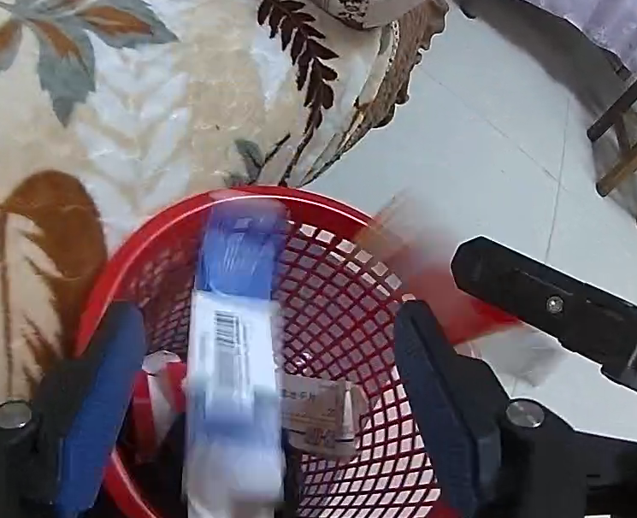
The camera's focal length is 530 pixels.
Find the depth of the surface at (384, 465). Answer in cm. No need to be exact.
30 cm
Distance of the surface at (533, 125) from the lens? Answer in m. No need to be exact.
1.45 m
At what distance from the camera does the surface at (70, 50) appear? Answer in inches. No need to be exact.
11 in
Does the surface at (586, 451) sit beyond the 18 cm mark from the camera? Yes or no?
No
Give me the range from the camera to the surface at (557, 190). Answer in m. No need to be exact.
1.32 m
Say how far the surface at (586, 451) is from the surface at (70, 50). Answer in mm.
316 mm
